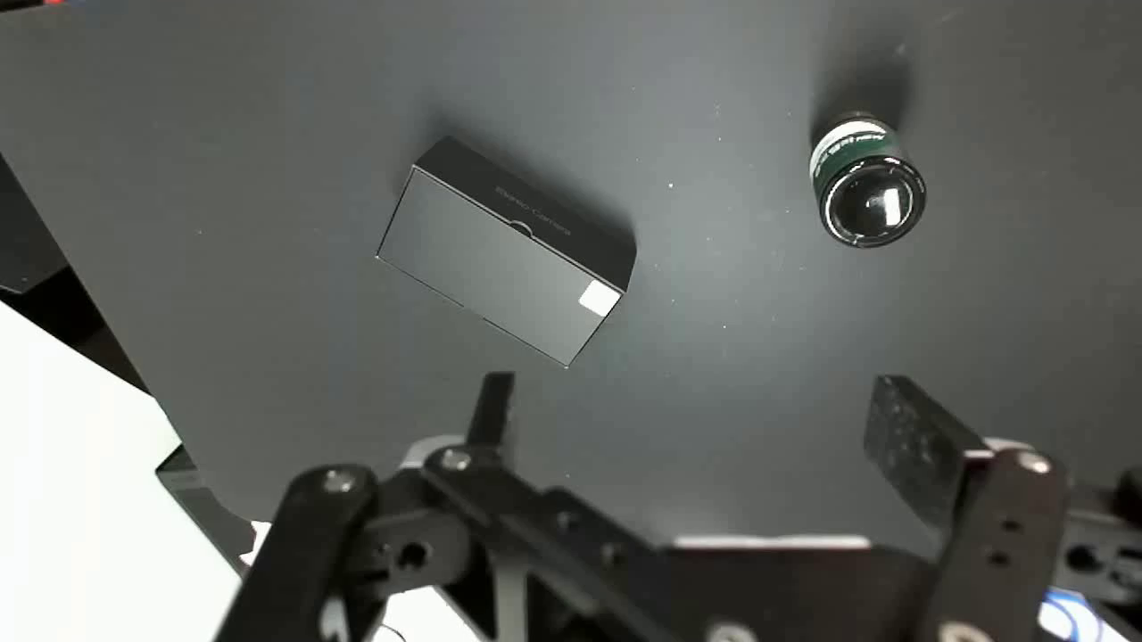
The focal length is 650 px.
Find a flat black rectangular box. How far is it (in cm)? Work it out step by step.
Location: (500, 259)
Endpoints: (405, 185), (614, 307)
Span in the image = √((614 - 405)² + (307 - 185)²) = 242 px
Actual span ≈ 19.9 cm
Depth = focal length × actual span / span in the image = 650 × 19.9 / 242 = 53.5 cm
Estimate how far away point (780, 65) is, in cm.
49.5
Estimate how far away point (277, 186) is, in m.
0.644
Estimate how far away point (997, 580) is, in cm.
8.0
